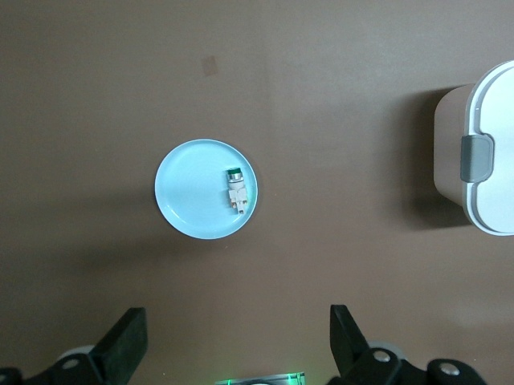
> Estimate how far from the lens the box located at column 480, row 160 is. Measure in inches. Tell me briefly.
16.2 inches from the camera.
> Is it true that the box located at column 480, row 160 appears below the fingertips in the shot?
No.
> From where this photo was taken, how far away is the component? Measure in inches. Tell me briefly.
Estimated at 21.3 inches.
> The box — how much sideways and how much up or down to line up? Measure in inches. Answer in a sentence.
Translate 12.0 inches right and 3.5 inches up.
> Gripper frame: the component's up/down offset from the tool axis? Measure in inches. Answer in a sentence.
Moving 1.5 inches up aligns it.
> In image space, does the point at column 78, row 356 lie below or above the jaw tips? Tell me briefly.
The point at column 78, row 356 appears below the jaw tips in the 2D image.
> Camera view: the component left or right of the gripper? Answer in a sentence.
The answer is left.
